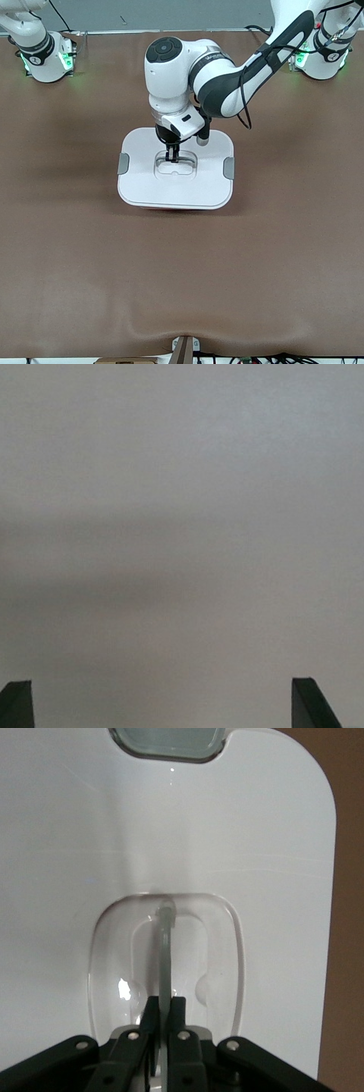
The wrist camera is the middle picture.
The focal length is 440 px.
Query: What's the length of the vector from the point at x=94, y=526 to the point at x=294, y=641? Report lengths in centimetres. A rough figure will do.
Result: The distance is about 31 cm.
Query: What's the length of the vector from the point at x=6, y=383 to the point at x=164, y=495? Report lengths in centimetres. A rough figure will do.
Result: The distance is about 25 cm.
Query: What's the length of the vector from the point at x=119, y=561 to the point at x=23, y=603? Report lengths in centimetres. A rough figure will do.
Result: The distance is about 15 cm.
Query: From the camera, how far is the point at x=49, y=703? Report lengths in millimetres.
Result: 645 mm.
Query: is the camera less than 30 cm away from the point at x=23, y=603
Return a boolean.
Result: false
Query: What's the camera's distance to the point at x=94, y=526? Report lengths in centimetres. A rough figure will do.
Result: Approximately 59 cm.
